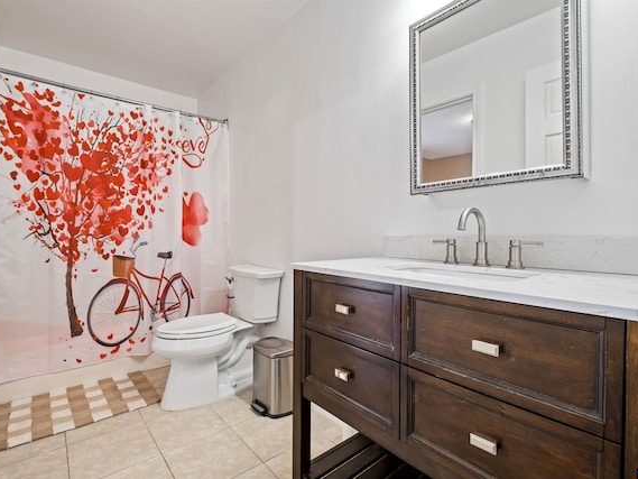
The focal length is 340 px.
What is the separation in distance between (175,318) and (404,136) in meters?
2.17

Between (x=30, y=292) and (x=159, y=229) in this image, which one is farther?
(x=159, y=229)

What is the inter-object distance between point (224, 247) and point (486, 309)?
2.45 metres

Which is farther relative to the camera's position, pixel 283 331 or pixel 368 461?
pixel 283 331

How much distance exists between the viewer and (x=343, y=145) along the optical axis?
6.17 feet

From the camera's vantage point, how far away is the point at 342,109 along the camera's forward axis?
74.2 inches

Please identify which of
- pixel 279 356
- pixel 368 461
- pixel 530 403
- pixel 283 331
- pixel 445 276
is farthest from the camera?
pixel 283 331

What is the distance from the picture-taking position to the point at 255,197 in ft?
8.65

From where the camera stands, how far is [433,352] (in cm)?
89

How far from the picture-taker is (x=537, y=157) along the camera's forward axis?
1167 millimetres

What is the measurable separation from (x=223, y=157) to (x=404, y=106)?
5.93ft

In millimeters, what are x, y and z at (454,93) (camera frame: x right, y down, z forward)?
(550, -593, 1400)

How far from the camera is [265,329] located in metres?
2.49

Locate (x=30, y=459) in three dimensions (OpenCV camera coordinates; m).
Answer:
(-1.37, 1.04, 1.57)

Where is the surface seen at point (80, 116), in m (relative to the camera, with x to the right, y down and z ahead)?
(-1.63, -0.84, 2.26)

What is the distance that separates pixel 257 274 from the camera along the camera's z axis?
225cm

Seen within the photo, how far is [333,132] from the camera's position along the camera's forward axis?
6.36 feet

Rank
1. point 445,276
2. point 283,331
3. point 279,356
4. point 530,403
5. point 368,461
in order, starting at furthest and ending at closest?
point 283,331 > point 279,356 > point 368,461 > point 445,276 > point 530,403

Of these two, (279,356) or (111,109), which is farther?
(111,109)

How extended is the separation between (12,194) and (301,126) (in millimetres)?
1835

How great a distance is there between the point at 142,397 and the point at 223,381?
1.73 feet

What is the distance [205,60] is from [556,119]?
2.56 meters

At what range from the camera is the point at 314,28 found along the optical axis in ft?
6.74
